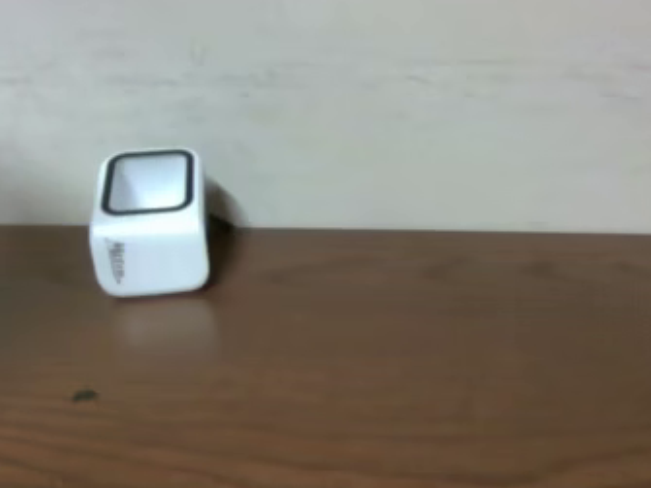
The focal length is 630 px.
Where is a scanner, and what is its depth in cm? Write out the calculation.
Position in the image: (150, 220)
Endpoints: (90, 227), (208, 219)
Apparent size = √((208 − 90)² + (227 − 219)²) = 118 px
True size ≈ 8.9 cm
Distance from the camera = focal length × true size ÷ apparent size = 630 × 8.9 ÷ 118 = 47.5 cm
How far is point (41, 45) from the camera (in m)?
0.554
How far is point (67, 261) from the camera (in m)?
0.569
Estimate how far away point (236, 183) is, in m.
0.604
